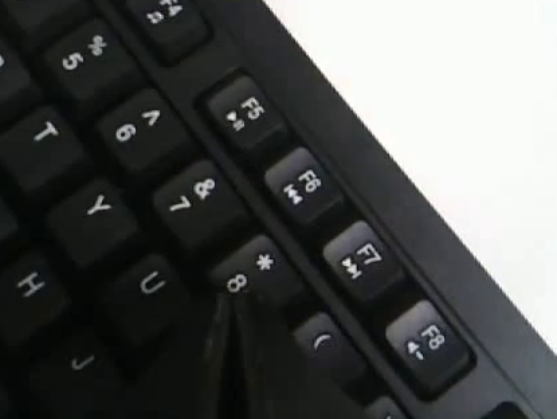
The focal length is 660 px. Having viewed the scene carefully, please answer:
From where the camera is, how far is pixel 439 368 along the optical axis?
13.1 centimetres

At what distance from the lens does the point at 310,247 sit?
0.435 feet

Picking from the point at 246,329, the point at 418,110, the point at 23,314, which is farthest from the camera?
the point at 418,110

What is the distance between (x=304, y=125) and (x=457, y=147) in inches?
1.62

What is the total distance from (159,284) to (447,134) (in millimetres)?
76

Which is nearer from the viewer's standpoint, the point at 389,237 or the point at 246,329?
the point at 246,329

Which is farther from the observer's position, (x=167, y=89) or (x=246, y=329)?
(x=167, y=89)

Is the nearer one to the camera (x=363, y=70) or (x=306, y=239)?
(x=306, y=239)

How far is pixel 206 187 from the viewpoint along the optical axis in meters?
0.132

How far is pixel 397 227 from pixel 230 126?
0.040 meters

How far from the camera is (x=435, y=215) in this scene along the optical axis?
13.9 cm

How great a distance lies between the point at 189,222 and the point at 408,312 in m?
0.046

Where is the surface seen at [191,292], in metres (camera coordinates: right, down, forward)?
(-0.017, 0.016, 0.129)

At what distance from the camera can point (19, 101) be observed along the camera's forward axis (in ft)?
0.433

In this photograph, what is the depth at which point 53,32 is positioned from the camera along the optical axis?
135 millimetres

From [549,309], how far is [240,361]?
8.5cm

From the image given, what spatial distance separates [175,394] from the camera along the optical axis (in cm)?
8.0

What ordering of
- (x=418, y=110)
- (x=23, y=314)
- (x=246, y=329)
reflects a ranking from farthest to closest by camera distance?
(x=418, y=110) > (x=23, y=314) > (x=246, y=329)

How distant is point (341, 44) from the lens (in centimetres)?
16.1

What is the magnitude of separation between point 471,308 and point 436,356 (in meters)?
0.013

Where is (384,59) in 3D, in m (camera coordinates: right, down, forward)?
(0.025, -0.036, 0.161)

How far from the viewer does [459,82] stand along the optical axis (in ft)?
0.528

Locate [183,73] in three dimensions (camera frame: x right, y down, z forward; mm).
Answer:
(-20, -29, 138)
